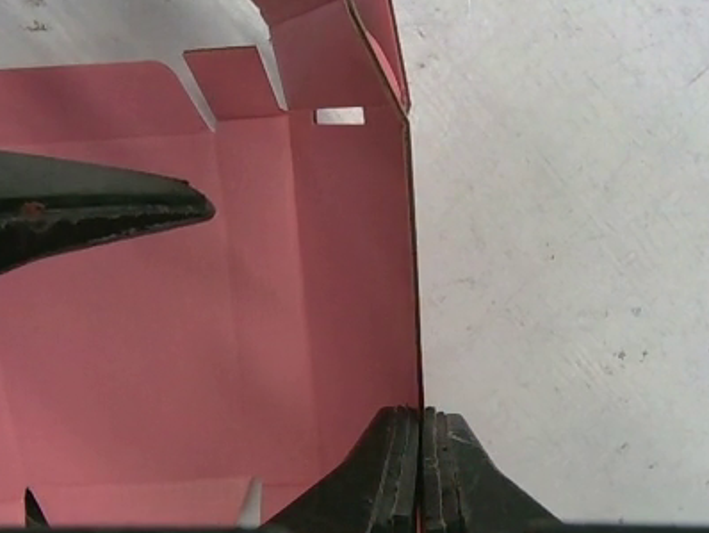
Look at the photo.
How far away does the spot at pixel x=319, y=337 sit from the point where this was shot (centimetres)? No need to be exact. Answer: 23 centimetres.
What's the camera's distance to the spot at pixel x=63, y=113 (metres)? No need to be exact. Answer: 0.23 metres.
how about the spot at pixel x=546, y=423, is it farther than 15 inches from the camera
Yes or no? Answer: No.
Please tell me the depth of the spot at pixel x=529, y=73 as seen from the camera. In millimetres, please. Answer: 245 millimetres.
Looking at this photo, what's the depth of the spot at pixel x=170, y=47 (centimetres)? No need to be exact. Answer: 23 centimetres.
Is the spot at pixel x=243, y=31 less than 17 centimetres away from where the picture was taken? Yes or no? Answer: No.
